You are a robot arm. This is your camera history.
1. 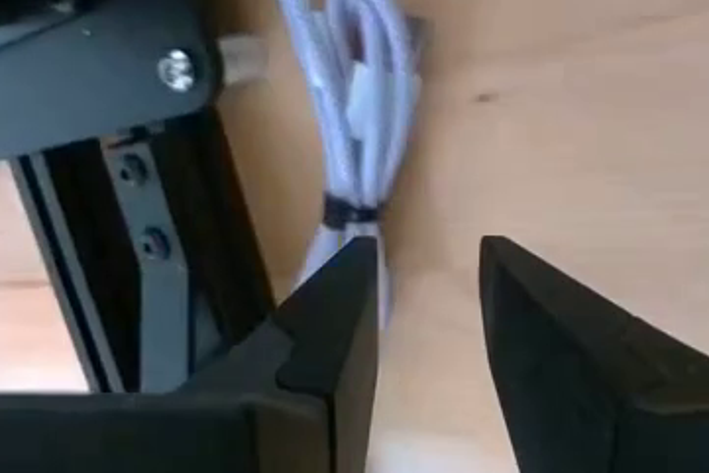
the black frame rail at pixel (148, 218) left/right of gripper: left
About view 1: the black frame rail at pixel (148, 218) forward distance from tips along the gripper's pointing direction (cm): 6
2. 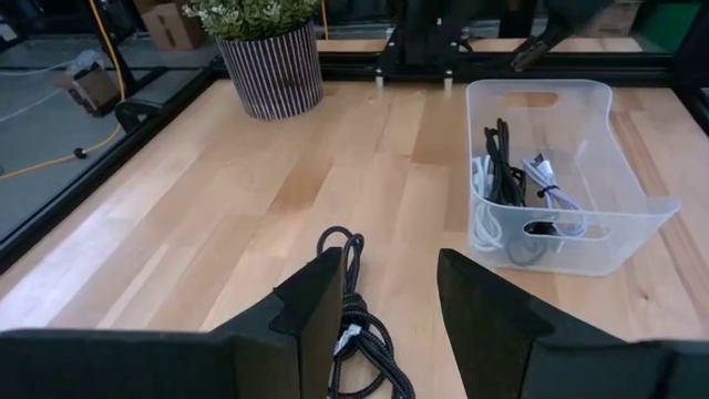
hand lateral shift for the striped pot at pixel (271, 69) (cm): 13 left
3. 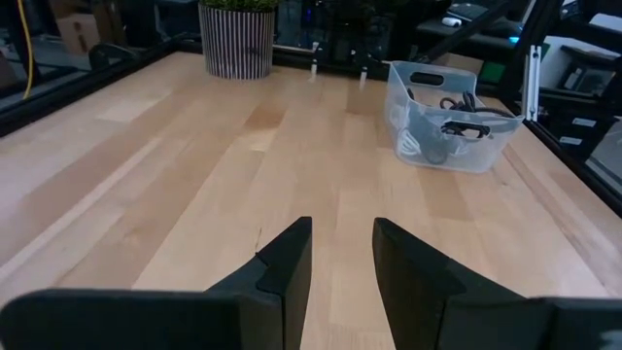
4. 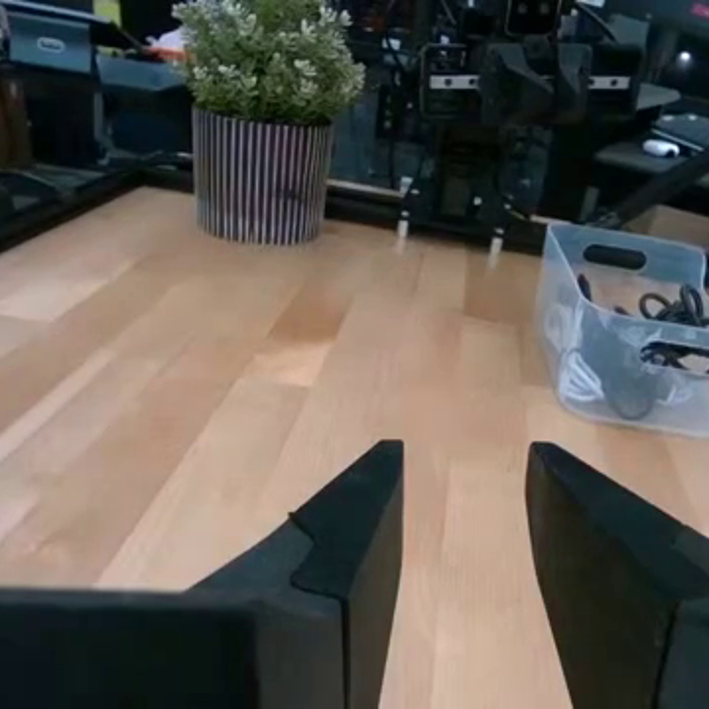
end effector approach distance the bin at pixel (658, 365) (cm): 28
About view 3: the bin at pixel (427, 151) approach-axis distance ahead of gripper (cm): 29
